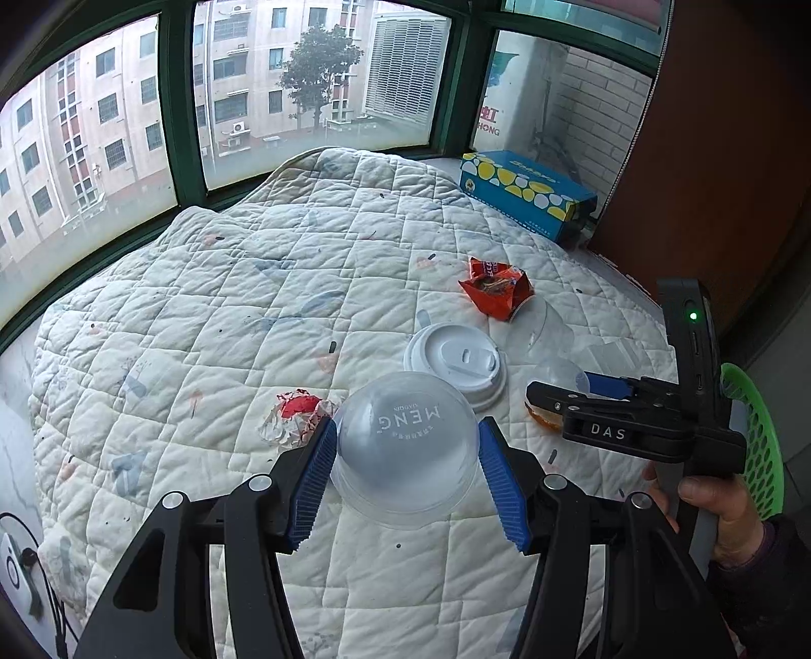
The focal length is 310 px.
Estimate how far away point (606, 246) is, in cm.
44.9
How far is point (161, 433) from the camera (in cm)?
19.8
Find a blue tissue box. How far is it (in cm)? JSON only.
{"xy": [539, 197], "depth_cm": 42.3}
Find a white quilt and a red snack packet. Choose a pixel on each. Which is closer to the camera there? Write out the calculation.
White quilt: at (164, 362), depth ≈ 23.9 cm
Red snack packet: at (496, 289), depth ≈ 32.0 cm
Compare the depths: 23.9 < 32.0
Answer: white quilt
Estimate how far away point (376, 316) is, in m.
0.308
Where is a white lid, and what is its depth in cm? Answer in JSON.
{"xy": [406, 459], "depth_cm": 12.7}
